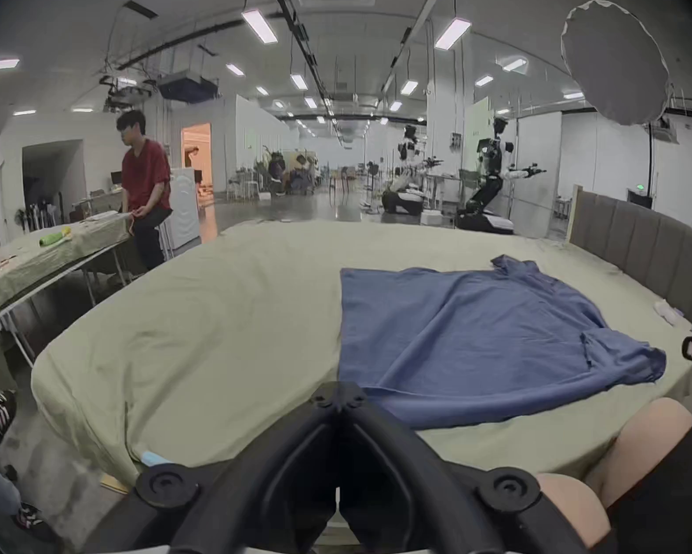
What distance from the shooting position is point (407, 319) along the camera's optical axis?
424 mm

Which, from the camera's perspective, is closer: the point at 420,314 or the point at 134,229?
the point at 420,314

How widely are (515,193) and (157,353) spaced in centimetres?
417.9

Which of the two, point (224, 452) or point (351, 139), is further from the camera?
point (351, 139)

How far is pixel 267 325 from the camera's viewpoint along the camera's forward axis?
397 mm

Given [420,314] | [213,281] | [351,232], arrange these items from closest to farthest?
[420,314], [213,281], [351,232]

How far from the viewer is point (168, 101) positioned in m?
4.967

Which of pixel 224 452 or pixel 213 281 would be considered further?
pixel 213 281

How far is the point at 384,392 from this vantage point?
26.7 centimetres

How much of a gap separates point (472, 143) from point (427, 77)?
3653 millimetres

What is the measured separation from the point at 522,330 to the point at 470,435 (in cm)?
26.9

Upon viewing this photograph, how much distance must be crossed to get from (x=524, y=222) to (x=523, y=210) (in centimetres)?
18.2

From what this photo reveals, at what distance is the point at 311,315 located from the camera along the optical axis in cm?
42.9

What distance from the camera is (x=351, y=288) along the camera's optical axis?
0.536m

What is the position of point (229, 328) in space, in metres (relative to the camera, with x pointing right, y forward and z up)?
(-0.193, 0.380, -0.086)

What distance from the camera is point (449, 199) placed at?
5682 mm

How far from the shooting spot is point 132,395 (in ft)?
0.697

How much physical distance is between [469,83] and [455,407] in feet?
24.133

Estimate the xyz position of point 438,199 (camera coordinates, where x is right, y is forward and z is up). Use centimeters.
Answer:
(166.1, 417.0, 139.7)

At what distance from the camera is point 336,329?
15.55 inches

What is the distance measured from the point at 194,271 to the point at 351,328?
1.569 feet

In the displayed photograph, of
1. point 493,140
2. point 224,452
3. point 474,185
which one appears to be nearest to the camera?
point 224,452

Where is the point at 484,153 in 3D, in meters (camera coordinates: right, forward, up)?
(1.650, 2.450, 1.458)
